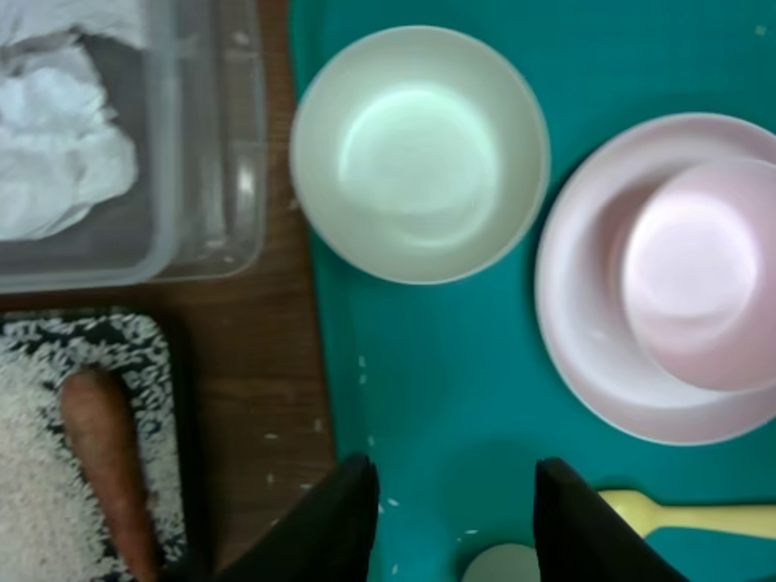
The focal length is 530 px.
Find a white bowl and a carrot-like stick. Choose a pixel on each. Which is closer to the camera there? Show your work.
White bowl: pixel (421, 154), depth ≈ 28.9 cm
Carrot-like stick: pixel (101, 453), depth ≈ 26.0 cm
Compare the depths: 26.0 < 28.9
Closer to the camera: carrot-like stick
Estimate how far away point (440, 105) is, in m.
0.286
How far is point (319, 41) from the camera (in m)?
0.279
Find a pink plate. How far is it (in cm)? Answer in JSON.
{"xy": [587, 338], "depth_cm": 30.6}
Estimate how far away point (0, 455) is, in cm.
27.2
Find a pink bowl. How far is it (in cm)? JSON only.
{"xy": [733, 265], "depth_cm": 31.5}
